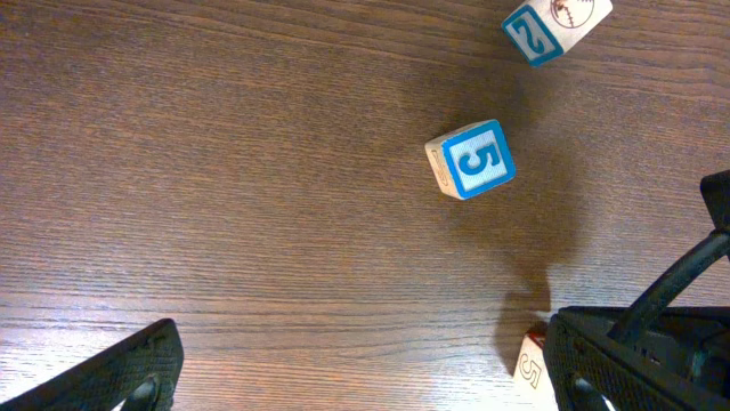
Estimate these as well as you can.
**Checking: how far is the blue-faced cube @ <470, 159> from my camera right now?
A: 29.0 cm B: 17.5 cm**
B: 17.5 cm

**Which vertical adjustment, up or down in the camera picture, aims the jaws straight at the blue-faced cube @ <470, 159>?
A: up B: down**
A: up

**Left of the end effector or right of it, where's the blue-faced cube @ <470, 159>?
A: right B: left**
A: right

